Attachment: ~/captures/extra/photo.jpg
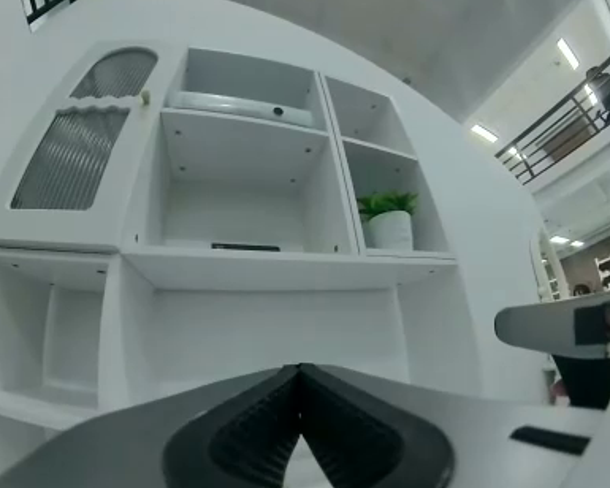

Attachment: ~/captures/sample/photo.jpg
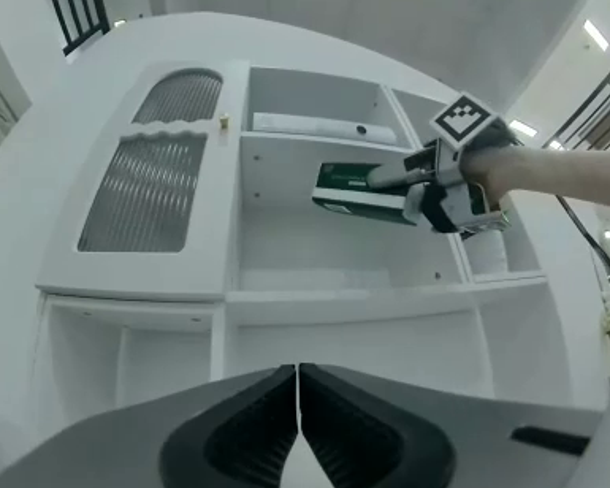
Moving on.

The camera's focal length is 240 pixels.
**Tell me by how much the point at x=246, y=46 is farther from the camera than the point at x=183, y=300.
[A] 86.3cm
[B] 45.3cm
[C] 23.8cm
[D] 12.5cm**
[A]

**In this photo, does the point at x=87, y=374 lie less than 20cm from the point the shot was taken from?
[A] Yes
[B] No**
[B]

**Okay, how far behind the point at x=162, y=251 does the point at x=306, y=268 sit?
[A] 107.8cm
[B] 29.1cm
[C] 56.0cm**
[B]

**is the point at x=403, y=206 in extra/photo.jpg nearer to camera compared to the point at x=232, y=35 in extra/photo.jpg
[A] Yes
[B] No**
[A]

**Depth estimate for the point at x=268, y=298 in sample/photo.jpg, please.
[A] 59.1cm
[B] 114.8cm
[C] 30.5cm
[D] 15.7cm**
[C]

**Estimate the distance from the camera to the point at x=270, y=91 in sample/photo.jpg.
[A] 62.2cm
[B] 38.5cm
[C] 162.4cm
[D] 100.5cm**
[A]

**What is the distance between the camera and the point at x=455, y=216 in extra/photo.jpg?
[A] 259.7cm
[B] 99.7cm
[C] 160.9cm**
[B]

